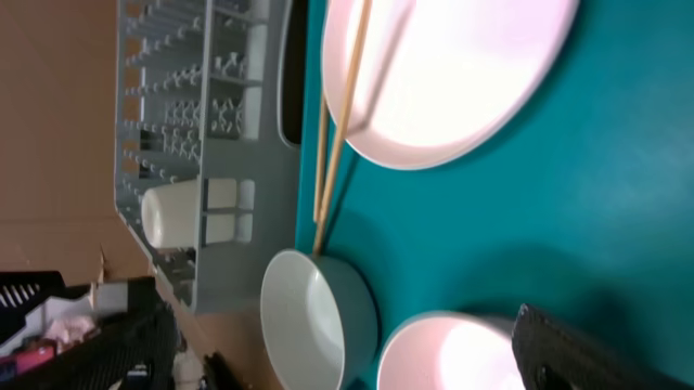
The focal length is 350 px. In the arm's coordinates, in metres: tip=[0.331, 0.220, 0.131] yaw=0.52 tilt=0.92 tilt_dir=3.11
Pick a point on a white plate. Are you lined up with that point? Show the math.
White plate: pixel (461, 53)
Going straight down, the gripper lands at: (534, 261)
Gap right in the image ≈ -0.042 m
Gap up in the image ≈ 0.121 m
Image right, in the arm's axes = (cos(yaw), sin(yaw)) = (cos(0.52), sin(0.52)) = (0.868, 0.497)
Image up, in the arm's axes = (-sin(yaw), cos(yaw)) = (-0.497, 0.868)
Move = gap right * image right + gap up * image up = -0.042 * (0.868, 0.497) + 0.121 * (-0.497, 0.868) = (-0.097, 0.084) m
Goal = tip + move = (0.331, 0.220) + (-0.097, 0.084) = (0.234, 0.304) m
Length of the move = sqrt((-0.097)^2 + 0.084^2) = 0.128 m
Lined up (within 0.02 m)? 0.128 >= 0.02, so no
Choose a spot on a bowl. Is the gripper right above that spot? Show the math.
Bowl: pixel (317, 301)
Going straight down, the gripper lands at: (534, 261)
Gap right in the image ≈ -0.193 m
Gap up in the image ≈ -0.068 m
Image right, in the arm's axes = (cos(yaw), sin(yaw)) = (cos(0.52), sin(0.52)) = (0.868, 0.497)
Image up, in the arm's axes = (-sin(yaw), cos(yaw)) = (-0.497, 0.868)
Move = gap right * image right + gap up * image up = -0.193 * (0.868, 0.497) + (-0.068) * (-0.497, 0.868) = (-0.134, -0.155) m
Goal = tip + move = (0.331, 0.220) + (-0.134, -0.155) = (0.197, 0.065) m
Length of the move = sqrt((-0.134)^2 + (-0.155)^2) = 0.205 m
Lined up (within 0.02 m)? 0.205 >= 0.02, so no
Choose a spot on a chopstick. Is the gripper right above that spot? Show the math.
Chopstick: pixel (348, 99)
Going straight down, the gripper lands at: (534, 261)
Gap right in the image ≈ -0.116 m
Gap up in the image ≈ 0.102 m
Image right, in the arm's axes = (cos(yaw), sin(yaw)) = (cos(0.52), sin(0.52)) = (0.868, 0.497)
Image up, in the arm's axes = (-sin(yaw), cos(yaw)) = (-0.497, 0.868)
Move = gap right * image right + gap up * image up = -0.116 * (0.868, 0.497) + 0.102 * (-0.497, 0.868) = (-0.151, 0.031) m
Goal = tip + move = (0.331, 0.220) + (-0.151, 0.031) = (0.180, 0.251) m
Length of the move = sqrt((-0.151)^2 + 0.031^2) = 0.154 m
Lined up (within 0.02 m)? 0.154 >= 0.02, so no
